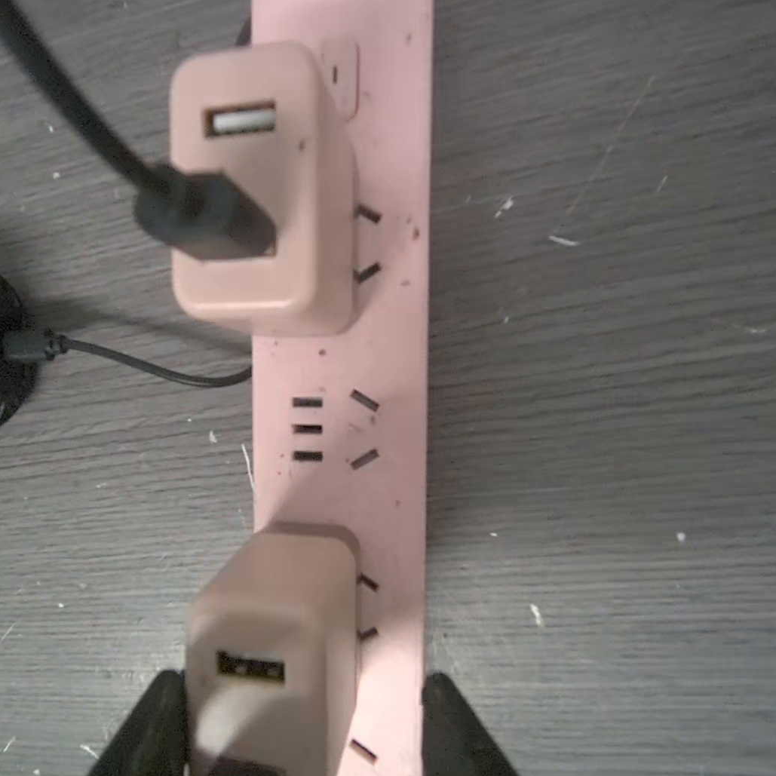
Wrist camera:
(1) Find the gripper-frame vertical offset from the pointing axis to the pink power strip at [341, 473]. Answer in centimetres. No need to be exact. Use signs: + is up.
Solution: 2
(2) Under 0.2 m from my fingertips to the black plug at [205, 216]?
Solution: Yep
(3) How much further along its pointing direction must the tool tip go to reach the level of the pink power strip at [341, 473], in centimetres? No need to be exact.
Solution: 4
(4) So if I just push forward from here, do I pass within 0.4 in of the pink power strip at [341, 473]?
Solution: Nope
